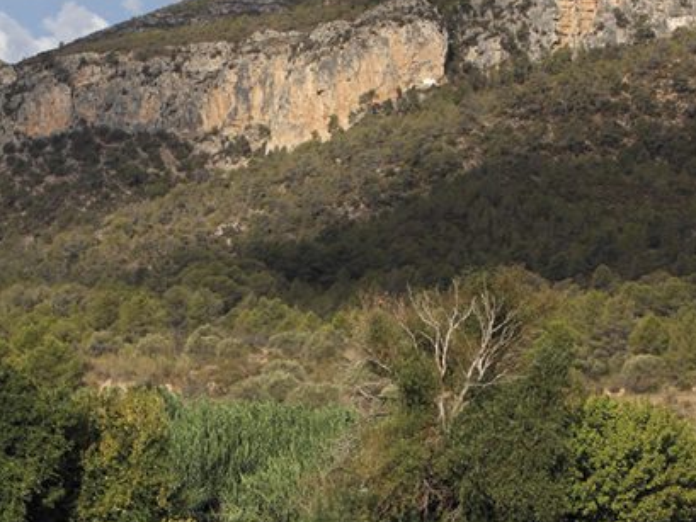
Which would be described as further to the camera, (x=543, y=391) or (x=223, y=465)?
(x=223, y=465)

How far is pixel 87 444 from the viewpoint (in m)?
61.2

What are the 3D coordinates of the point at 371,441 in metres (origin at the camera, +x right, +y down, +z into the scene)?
(0.67, 5.13, 62.51)

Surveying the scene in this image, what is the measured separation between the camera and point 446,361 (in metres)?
63.6

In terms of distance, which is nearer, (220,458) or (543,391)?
(543,391)

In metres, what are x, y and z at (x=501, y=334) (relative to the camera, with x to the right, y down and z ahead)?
(4.43, 2.13, 64.31)

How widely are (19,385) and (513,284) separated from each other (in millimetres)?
15497

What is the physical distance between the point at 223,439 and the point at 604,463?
16.8 meters

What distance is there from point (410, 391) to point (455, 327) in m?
2.31

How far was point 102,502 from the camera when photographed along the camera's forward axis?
59769 mm

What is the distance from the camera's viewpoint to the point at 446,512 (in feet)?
203

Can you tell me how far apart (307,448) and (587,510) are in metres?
16.1

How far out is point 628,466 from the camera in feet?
199

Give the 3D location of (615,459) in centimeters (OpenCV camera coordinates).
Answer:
(722, 541, 6029)

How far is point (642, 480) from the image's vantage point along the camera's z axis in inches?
2381

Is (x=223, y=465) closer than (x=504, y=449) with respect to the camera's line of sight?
No

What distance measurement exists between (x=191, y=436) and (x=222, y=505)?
2991 millimetres

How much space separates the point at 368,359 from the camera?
65.8 meters

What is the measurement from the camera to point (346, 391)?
238 feet

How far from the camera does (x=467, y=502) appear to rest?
60.3 metres

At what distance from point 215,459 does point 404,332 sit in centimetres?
1019
